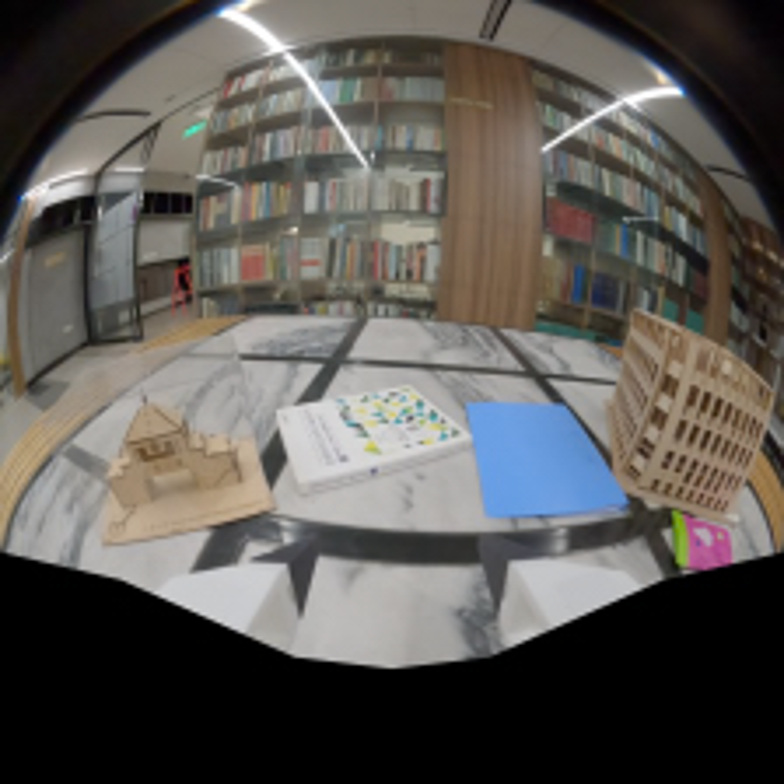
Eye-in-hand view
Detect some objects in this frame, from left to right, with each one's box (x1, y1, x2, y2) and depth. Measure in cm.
- white book: [276, 385, 472, 494]; 46.9 cm
- white book: [301, 238, 326, 280]; 194.2 cm
- white book: [424, 242, 441, 284]; 191.9 cm
- blue folder: [466, 402, 626, 518]; 45.1 cm

